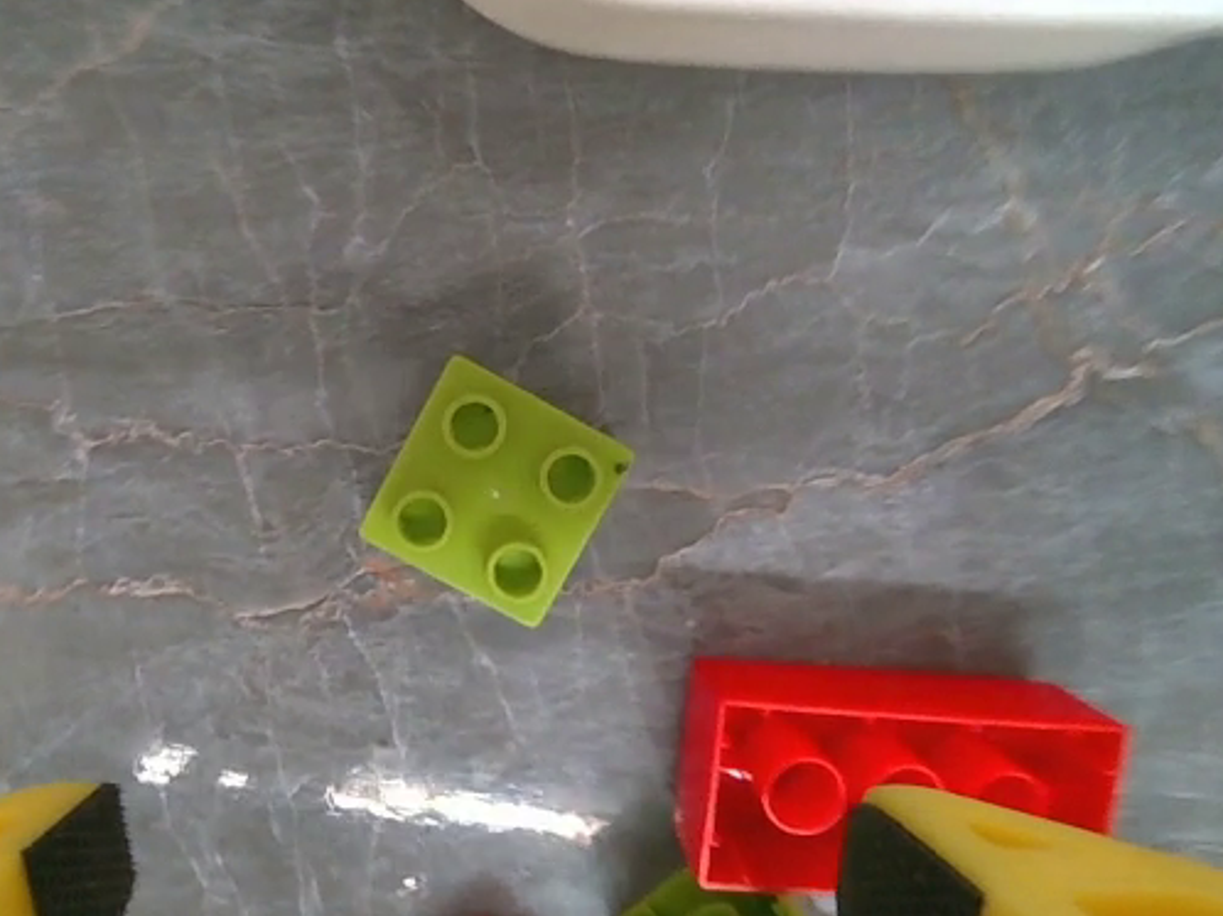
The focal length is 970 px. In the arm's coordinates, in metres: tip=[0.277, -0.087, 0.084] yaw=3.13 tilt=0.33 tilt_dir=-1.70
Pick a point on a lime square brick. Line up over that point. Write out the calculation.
Lime square brick: at (497, 487)
Going straight down, the gripper lands at: (470, 617)
Gap right in the picture: about 0.004 m
Gap up in the picture: about 0.026 m
Picture right, in the arm's axes = (cos(yaw), sin(yaw)) = (cos(3.13), sin(3.13)) = (-1.000, 0.012)
Picture up, in the arm's axes = (-sin(yaw), cos(yaw)) = (-0.012, -1.000)
Move = gap right * picture right + gap up * picture up = 0.004 * (-1.000, 0.012) + 0.026 * (-0.012, -1.000) = (-0.004, -0.026) m
New position = tip + move = (0.277, -0.087) + (-0.004, -0.026) = (0.273, -0.113) m
Length of the move = sqrt((-0.004)^2 + (-0.026)^2) = 0.026 m
Already lined up (within 0.02 m)? 0.026 >= 0.02, so no
